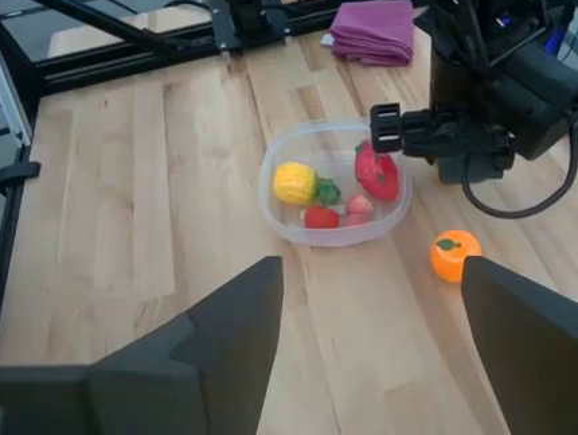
With pixel x growing to the right, is the x of the red toy fruit located at x=321, y=218 minus the x of the orange toy fruit located at x=453, y=247 negative or positive?
Negative.
If I drag the red toy fruit located at x=321, y=218 straight toward the orange toy fruit located at x=453, y=247, which way does it move in the image, left or right?
Right.
